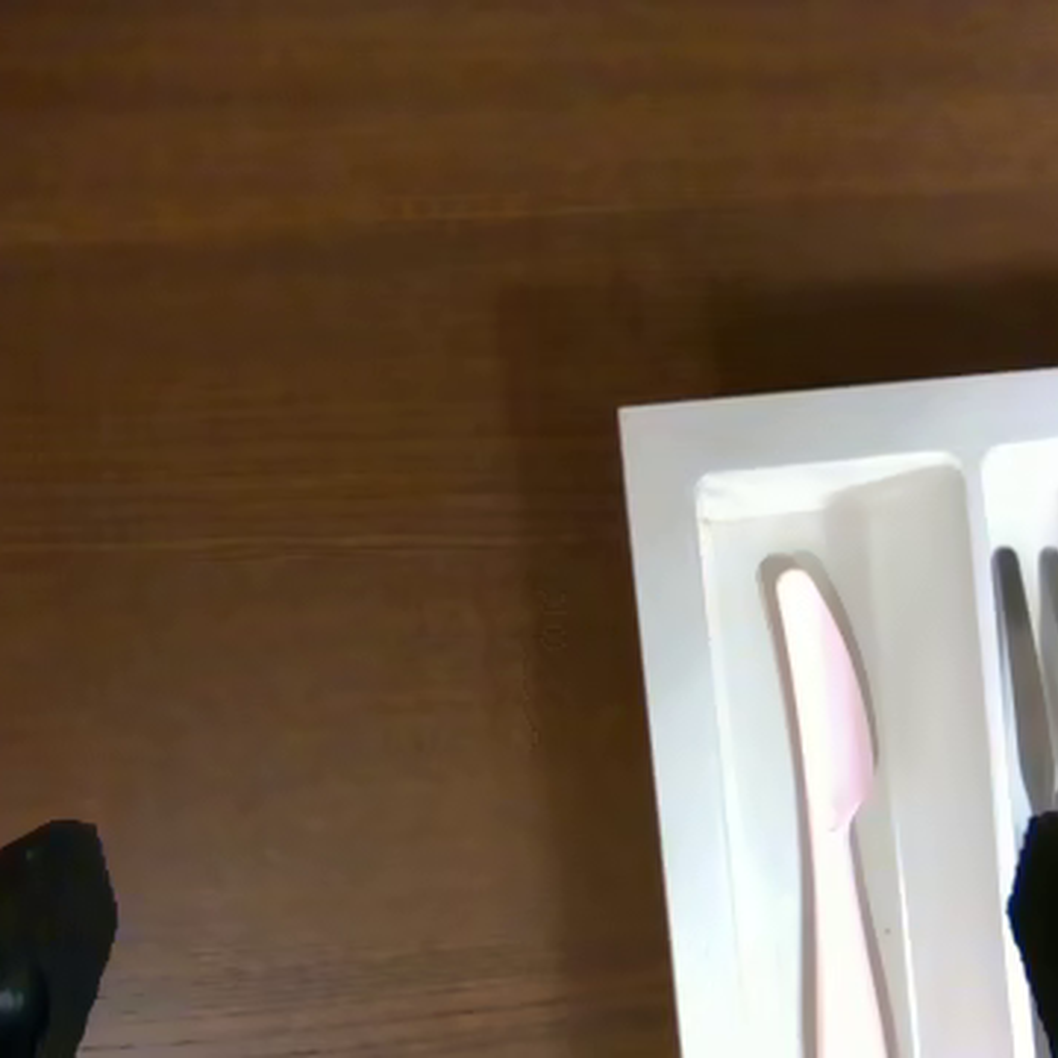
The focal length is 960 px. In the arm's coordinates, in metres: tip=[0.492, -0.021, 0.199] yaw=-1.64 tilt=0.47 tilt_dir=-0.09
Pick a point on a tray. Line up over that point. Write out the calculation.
Tray: pixel (662, 677)
Going straight down, the gripper lands at: (558, 650)
Offset right in the image ≈ 0.027 m
Offset up in the image ≈ -0.002 m
Image right, in the arm's axes = (cos(yaw), sin(yaw)) = (cos(-1.64), sin(-1.64)) = (-0.069, -0.998)
Image up, in the arm's axes = (-sin(yaw), cos(yaw)) = (0.998, -0.069)
Move = offset right × image right + offset up × image up = 0.027 × (-0.069, -0.998) + (-0.002) × (0.998, -0.069) = (-0.004, -0.027) m
Goal = tip + move = (0.492, -0.021) + (-0.004, -0.027) = (0.488, -0.048) m
Length of the move = √((-0.004)² + (-0.027)²) = 0.027 m
Lined up before the move (within 0.02 m)? 0.027 ≥ 0.02, so no
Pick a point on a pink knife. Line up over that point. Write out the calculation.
Pink knife: pixel (830, 768)
Going straight down, the gripper lands at: (558, 650)
Offset right in the image ≈ 0.087 m
Offset up in the image ≈ -0.036 m
Image right, in the arm's axes = (cos(yaw), sin(yaw)) = (cos(-1.64), sin(-1.64)) = (-0.069, -0.998)
Image up, in the arm's axes = (-sin(yaw), cos(yaw)) = (0.998, -0.069)
Move = offset right × image right + offset up × image up = 0.087 × (-0.069, -0.998) + (-0.036) × (0.998, -0.069) = (-0.042, -0.084) m
Goal = tip + move = (0.492, -0.021) + (-0.042, -0.084) = (0.450, -0.105) m
Length of the move = √((-0.042)² + (-0.084)²) = 0.094 m
Lined up before the move (within 0.02 m)? 0.094 ≥ 0.02, so no
